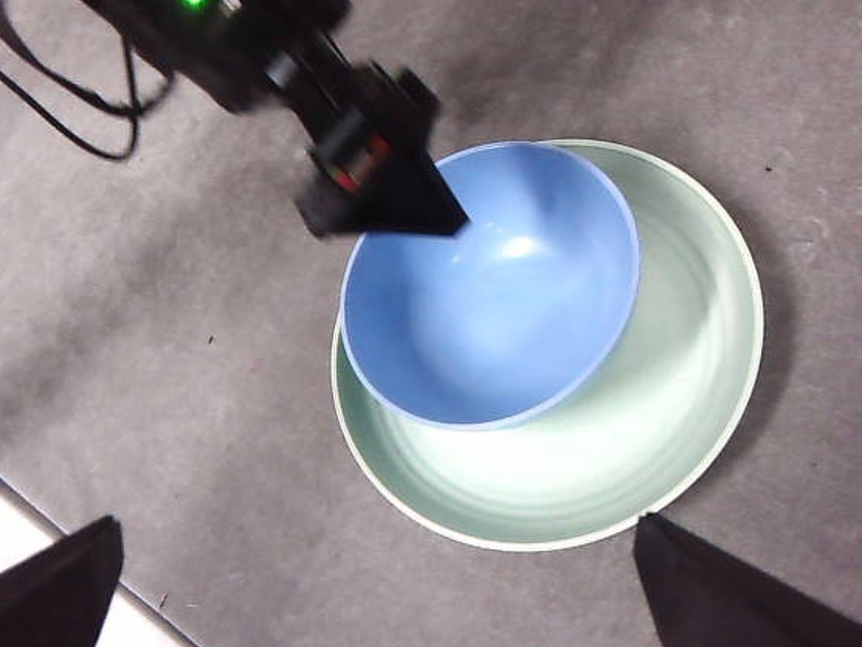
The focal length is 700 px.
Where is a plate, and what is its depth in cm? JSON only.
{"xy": [613, 449], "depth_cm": 31.2}
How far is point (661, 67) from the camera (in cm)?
36.2
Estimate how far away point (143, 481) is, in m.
0.436
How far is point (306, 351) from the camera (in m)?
0.408
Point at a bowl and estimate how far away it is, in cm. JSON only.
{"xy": [490, 286], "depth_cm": 35.9}
